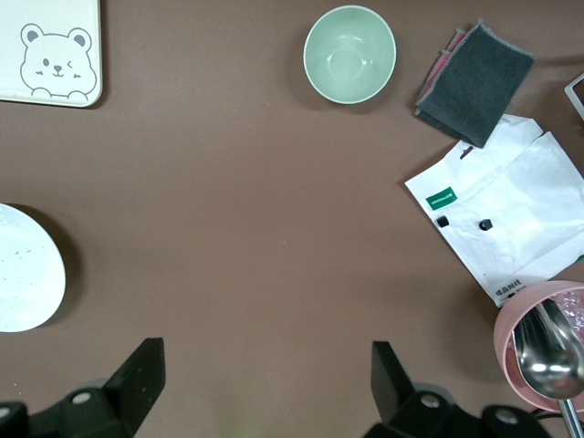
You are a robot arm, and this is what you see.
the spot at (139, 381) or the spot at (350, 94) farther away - The spot at (350, 94)
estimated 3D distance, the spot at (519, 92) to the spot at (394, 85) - 18.2 centimetres
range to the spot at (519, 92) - 51.0 centimetres
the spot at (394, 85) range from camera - 51.5 centimetres
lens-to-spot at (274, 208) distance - 56.1 centimetres
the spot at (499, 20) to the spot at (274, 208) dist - 42.0 centimetres
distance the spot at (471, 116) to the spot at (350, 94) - 17.6 centimetres
